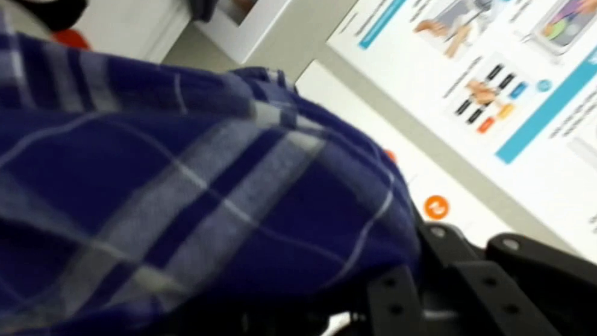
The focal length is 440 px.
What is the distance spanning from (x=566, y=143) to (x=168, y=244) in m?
0.587

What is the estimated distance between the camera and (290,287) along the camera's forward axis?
0.316 ft

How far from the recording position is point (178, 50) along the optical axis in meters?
0.725

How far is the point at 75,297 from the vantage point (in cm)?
8.6

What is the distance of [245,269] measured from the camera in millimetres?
92

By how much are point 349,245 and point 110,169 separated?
2.09 inches

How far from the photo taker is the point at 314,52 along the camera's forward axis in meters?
0.656

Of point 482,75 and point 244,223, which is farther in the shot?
point 482,75

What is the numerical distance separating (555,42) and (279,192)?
57.8 cm

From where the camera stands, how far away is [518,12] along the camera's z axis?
1.835 ft

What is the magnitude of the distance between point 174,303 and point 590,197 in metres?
0.594

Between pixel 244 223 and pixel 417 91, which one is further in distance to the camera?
pixel 417 91

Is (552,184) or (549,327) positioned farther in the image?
(552,184)

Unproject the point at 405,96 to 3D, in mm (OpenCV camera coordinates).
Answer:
(148, -98, 611)

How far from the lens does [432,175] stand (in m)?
0.603

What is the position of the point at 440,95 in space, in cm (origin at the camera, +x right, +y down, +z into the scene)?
(19.1, -9.8, 59.5)

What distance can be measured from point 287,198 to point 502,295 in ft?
0.161

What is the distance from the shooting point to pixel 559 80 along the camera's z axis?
1.800ft

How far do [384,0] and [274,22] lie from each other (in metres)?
0.170

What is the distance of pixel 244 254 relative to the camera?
0.301ft

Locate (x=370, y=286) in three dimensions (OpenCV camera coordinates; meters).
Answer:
(0.016, 0.026, 0.096)
